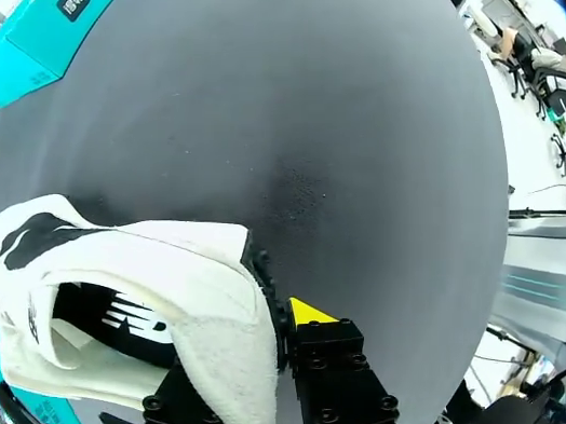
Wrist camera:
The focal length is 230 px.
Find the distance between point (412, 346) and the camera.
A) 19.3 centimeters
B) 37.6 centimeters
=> A
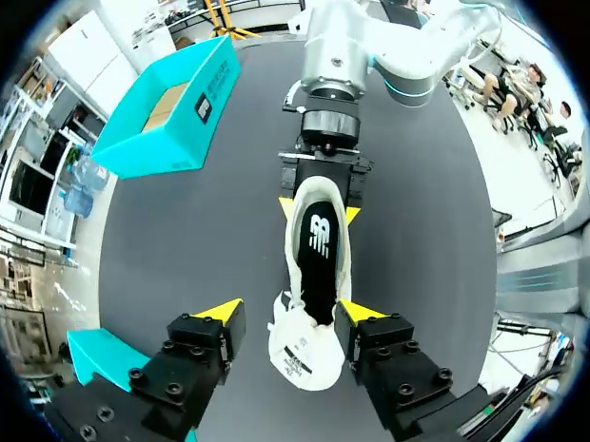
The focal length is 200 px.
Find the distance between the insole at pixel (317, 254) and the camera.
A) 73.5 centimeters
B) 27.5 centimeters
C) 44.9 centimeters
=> B
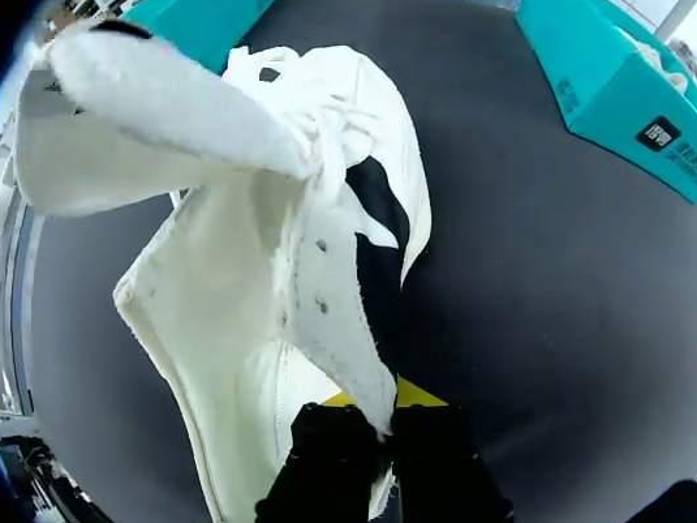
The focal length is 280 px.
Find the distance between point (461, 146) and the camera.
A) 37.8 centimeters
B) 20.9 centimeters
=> B
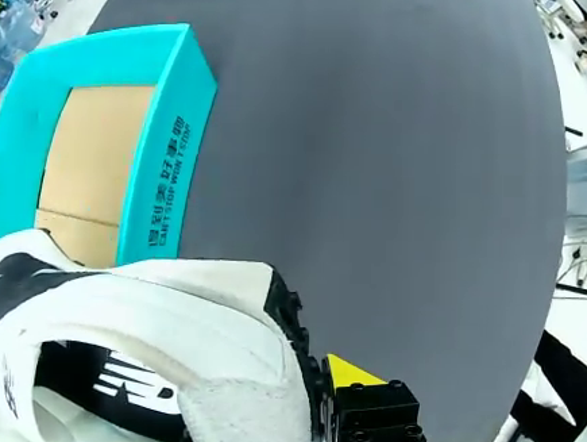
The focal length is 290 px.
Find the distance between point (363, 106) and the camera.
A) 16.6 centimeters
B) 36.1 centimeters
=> B
